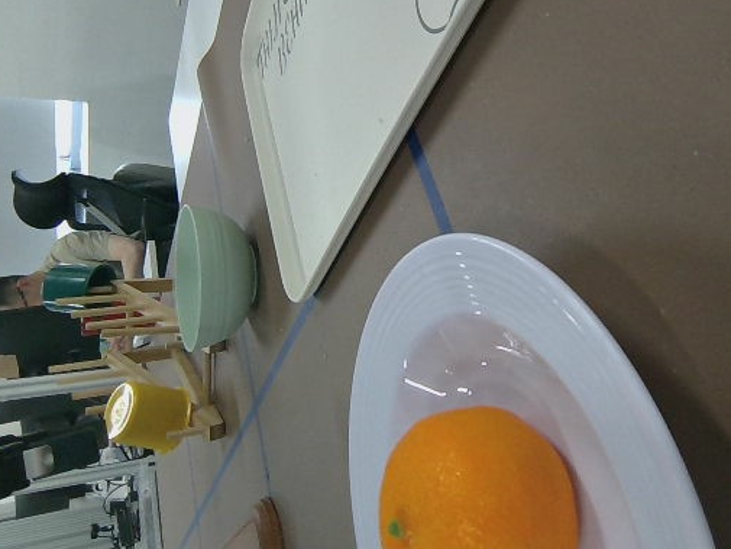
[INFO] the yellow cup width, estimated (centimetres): 9.1
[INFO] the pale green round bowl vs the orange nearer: orange
